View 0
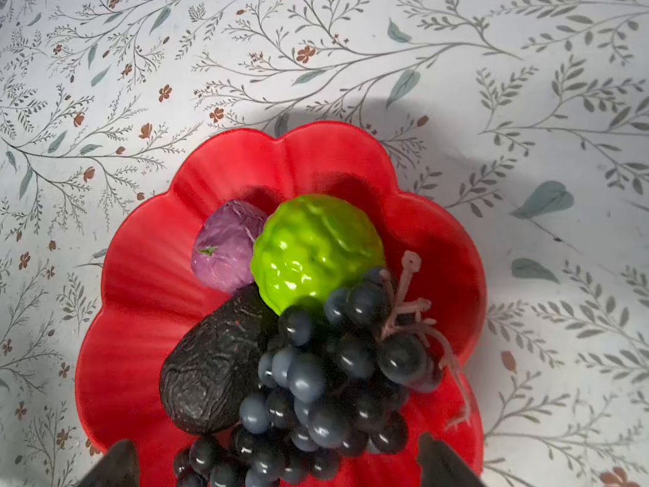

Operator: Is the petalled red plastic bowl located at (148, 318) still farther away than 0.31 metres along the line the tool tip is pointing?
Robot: nope
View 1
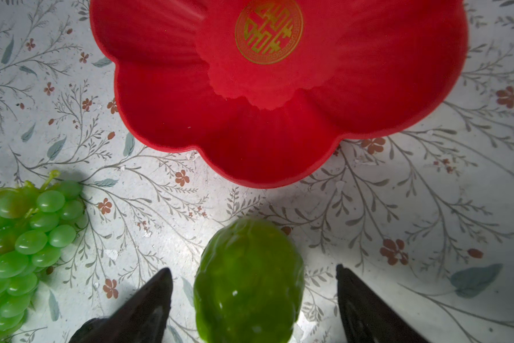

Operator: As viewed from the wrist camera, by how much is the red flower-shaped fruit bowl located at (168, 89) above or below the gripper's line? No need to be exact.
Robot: 0.07 metres up
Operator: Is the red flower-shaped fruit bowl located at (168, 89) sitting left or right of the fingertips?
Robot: left
